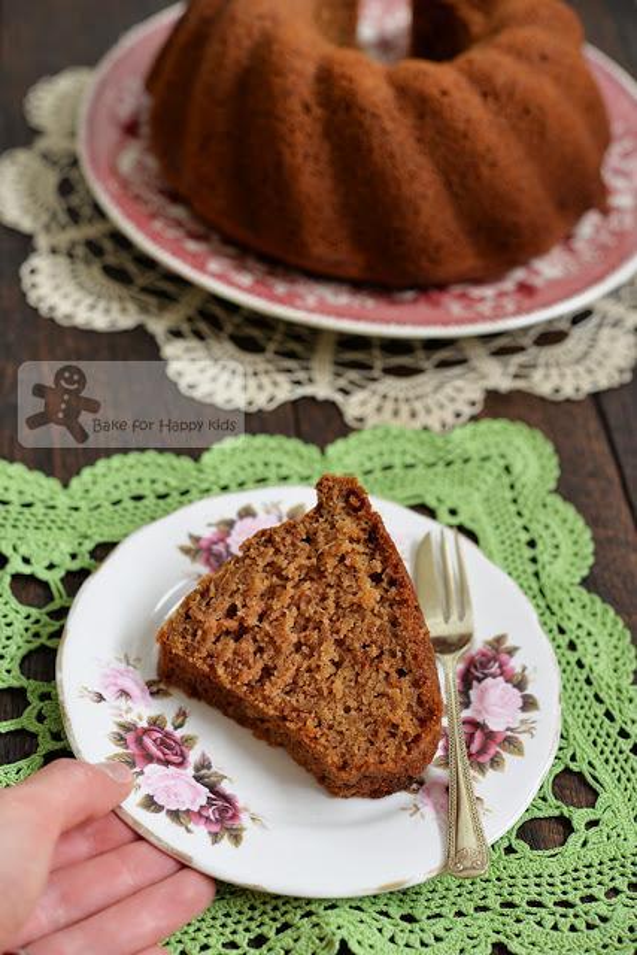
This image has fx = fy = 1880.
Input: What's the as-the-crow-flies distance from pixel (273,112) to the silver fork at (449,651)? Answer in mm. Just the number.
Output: 246
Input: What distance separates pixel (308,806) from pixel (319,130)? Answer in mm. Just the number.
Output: 291
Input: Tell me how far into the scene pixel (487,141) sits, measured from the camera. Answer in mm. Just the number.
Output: 755
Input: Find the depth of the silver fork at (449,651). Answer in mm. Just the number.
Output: 636
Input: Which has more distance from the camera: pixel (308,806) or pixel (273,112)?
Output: pixel (273,112)
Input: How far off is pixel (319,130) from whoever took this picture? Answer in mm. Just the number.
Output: 754
